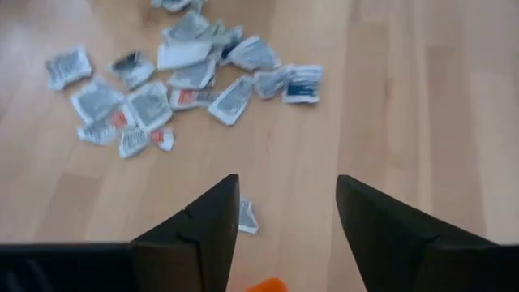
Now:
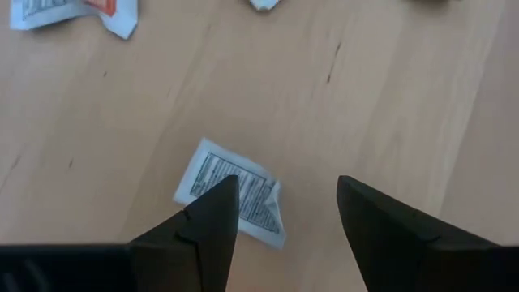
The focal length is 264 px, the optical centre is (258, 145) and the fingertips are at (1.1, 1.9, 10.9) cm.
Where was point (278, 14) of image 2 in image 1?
[237, 125]
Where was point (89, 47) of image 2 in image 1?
[153, 159]
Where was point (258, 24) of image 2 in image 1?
[228, 132]
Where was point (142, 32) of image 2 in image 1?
[176, 146]
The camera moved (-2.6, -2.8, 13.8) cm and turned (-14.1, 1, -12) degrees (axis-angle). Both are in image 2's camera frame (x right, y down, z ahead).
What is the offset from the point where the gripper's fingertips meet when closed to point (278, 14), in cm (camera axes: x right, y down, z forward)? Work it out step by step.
Match in image 1: (237, 125)
Lens distortion: small
With the camera's turn undone = (237, 125) rotated by (14.1, -1, 12) degrees = (243, 53)
Shift in y = 53 - 14 = 39 px
Pixels from centre = 53 - 145 = -92 px
Depth = (focal length * move down - pixels from centre * move ahead) / shift = (264 * (-2.8) - (-92) * 13.8) / 39 = (-739.2 - (-1269.6)) / 39 = 530.4 / 39 = 13.6 cm
Right of the camera = (x - centre x) * depth / focal length = (278 - 258) * 13.6 / 264 = 1.0 cm
Down from the camera = (y - centre y) * depth / focal length = (14 - 145) * 13.6 / 264 = -6.7 cm
Offset = (right, down, depth) - fingertips = (1.0, -6.7, 13.6) - (1.1, 1.9, 10.9) = (-0.1, -8.6, 2.7) cm
Is that point where the fingertips would close? no
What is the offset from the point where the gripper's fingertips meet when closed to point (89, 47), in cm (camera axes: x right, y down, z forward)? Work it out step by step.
Match in image 1: (153, 159)
Lens distortion: small
With the camera's turn undone = (153, 159) rotated by (14.1, -1, 12) degrees = (151, 70)
Shift in x = 151 - 89 = 62 px
Pixels from centre = 151 - 258 = -107 px
Depth = (focal length * move right - pixels from centre * move ahead) / shift = (264 * (-2.6) - (-107) * 13.8) / 62 = (-686.4 - (-1476.6)) / 62 = 790.2 / 62 = 12.7 cm
Right of the camera = (x - centre x) * depth / focal length = (89 - 258) * 12.7 / 264 = -8.1 cm
Down from the camera = (y - centre y) * depth / focal length = (47 - 145) * 12.7 / 264 = -4.7 cm
Offset = (right, down, depth) - fingertips = (-8.1, -4.7, 12.7) - (1.1, 1.9, 10.9) = (-9.2, -6.6, 1.8) cm
Is that point where the fingertips would close? no
